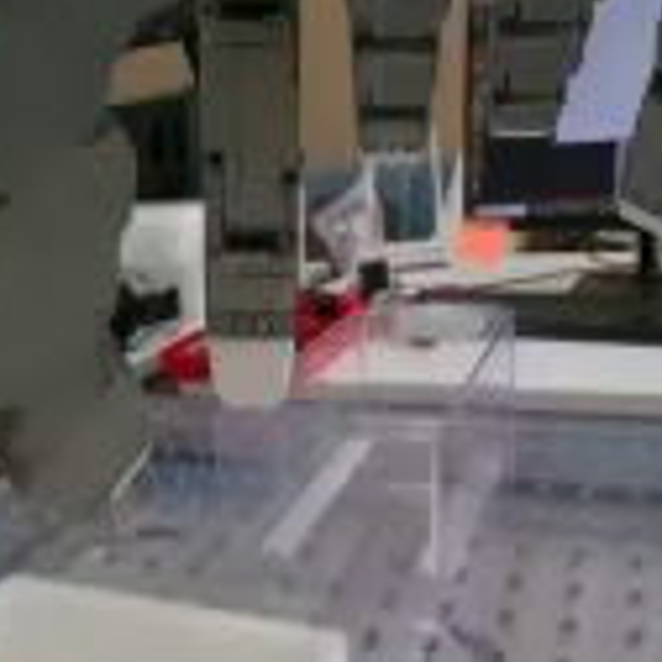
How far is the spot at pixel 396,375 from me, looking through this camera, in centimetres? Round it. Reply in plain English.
Estimated at 46 cm.
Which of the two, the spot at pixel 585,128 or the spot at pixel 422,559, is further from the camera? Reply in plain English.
the spot at pixel 585,128
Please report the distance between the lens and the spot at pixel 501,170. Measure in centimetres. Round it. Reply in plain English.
I'd say 113 cm.
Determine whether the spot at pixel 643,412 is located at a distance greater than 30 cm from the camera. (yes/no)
Yes.
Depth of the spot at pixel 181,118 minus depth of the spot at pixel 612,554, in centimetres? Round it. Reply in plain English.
About 93 cm further away.
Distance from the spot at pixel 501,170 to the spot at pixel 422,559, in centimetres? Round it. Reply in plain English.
Approximately 91 cm.
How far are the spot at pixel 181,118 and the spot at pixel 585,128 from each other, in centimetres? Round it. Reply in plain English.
Roughly 66 cm.
